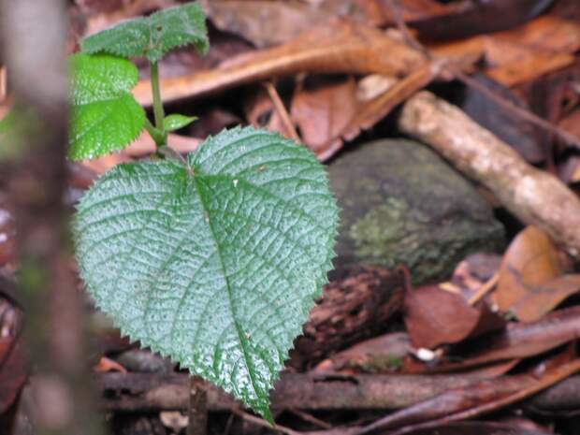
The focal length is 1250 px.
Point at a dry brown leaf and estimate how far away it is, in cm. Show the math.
Position in the image: (299, 58)
Edges: (134, 92), (420, 52)
Size in pixels = sqrt((420 - 134)^2 + (92 - 52)^2) = 289 px
Physical size ≈ 24.6 cm
Depth = focal length * physical size / size in pixels = 1250 * 24.6 / 289 = 106.4 cm
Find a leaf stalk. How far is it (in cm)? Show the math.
Position in the image: (157, 108)
Edges: (153, 62), (161, 146)
Size in pixels = sqrt((161 - 153)^2 + (146 - 62)^2) = 84 px
Physical size ≈ 4.4 cm
Depth = focal length * physical size / size in pixels = 1250 * 4.4 / 84 = 65.5 cm
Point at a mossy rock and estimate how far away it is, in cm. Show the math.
Position in the image: (408, 210)
Edges: (331, 179), (500, 248)
Size in pixels = sqrt((500 - 331)^2 + (248 - 179)^2) = 183 px
Physical size ≈ 13.7 cm
Depth = focal length * physical size / size in pixels = 1250 * 13.7 / 183 = 93.6 cm
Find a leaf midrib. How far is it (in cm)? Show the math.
Position in the image: (224, 276)
Edges: (193, 166), (258, 396)
Size in pixels = sqrt((258 - 193)^2 + (396 - 166)^2) = 239 px
Physical size ≈ 11.4 cm
Depth = focal length * physical size / size in pixels = 1250 * 11.4 / 239 = 59.6 cm
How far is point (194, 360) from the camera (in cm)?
59.0
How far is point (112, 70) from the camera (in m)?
0.686
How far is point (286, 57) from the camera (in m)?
1.047
